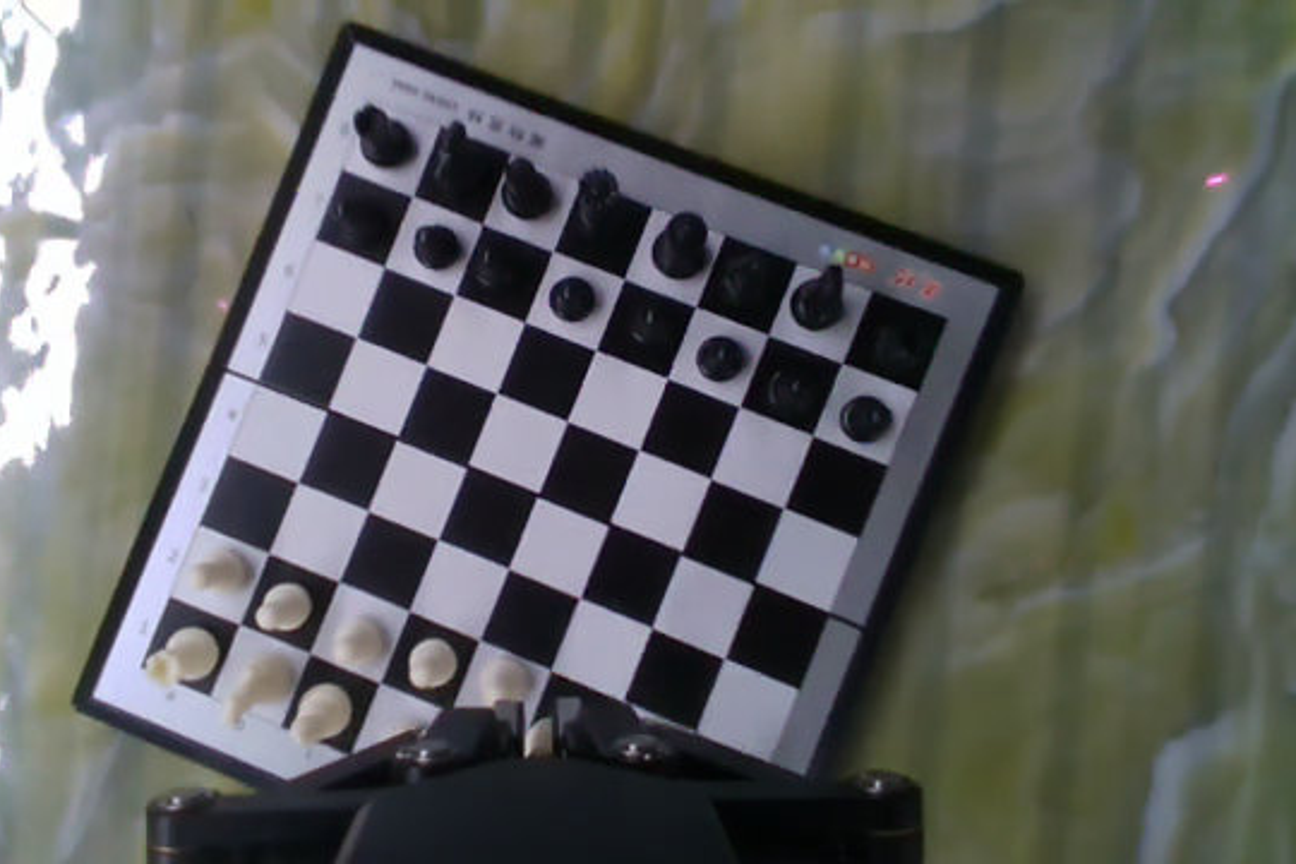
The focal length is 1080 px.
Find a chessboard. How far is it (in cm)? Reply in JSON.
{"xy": [594, 380], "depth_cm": 31.2}
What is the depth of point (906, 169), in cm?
32.4
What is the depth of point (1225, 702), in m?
0.315
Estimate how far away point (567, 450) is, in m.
0.312
